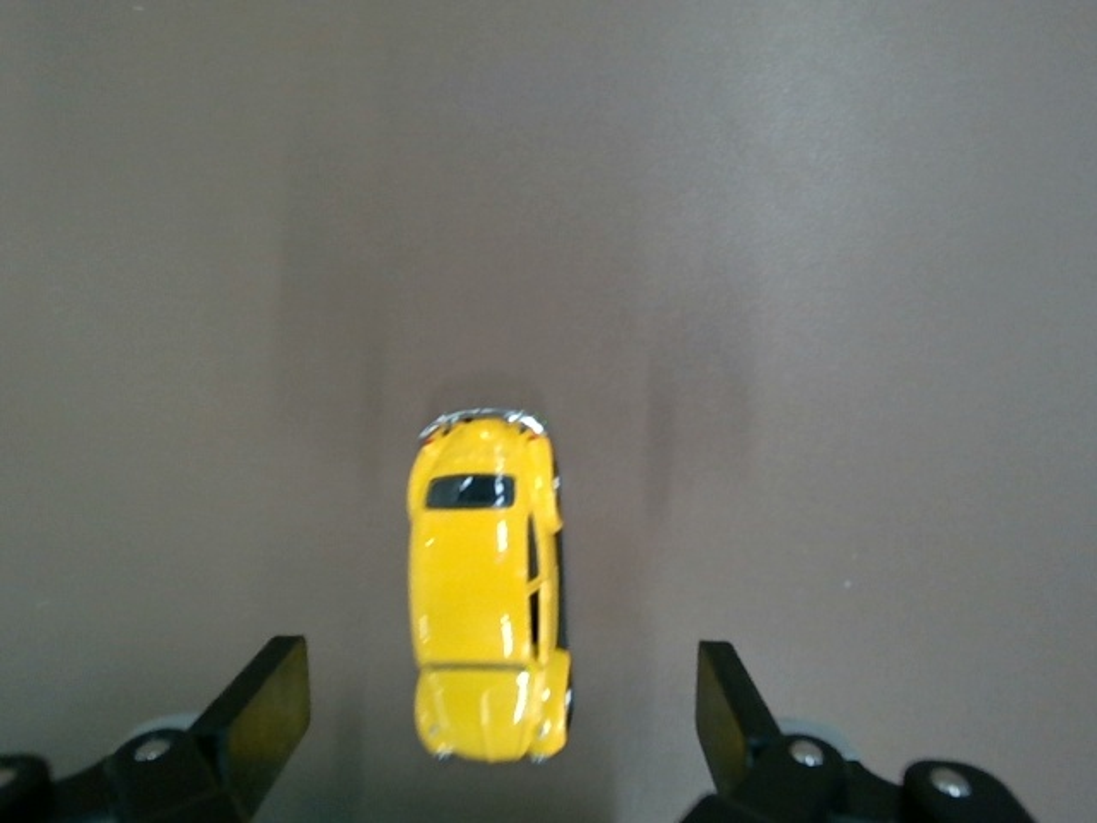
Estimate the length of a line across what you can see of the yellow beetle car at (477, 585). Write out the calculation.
Real span ≈ 4.3 cm
Edges: (410, 589), (561, 581)
Span in pixels = √((561 − 410)² + (589 − 581)²) = 151 px
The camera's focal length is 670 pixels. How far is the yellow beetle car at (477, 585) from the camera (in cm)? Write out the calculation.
Distance = focal length × real span / span in pixels = 670 × 4.3 / 151 = 19.1 cm
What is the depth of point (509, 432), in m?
0.183
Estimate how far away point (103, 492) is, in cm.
23.5
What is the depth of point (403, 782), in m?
0.220
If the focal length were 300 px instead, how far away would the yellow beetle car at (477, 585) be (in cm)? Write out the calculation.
Distance = focal length × real span / span in pixels = 300 × 4.3 / 151 = 8.5 cm
